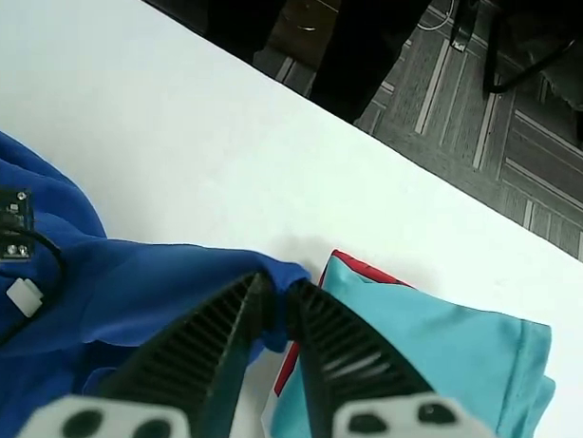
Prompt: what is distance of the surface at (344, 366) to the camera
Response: 9.1 centimetres

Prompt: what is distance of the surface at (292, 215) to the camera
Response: 36.6 centimetres

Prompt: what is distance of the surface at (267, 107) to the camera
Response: 39.4 centimetres

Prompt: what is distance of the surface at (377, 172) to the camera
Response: 40.6 centimetres

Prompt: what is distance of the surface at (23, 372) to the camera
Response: 25.6 centimetres

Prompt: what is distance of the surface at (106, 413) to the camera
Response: 7.4 centimetres

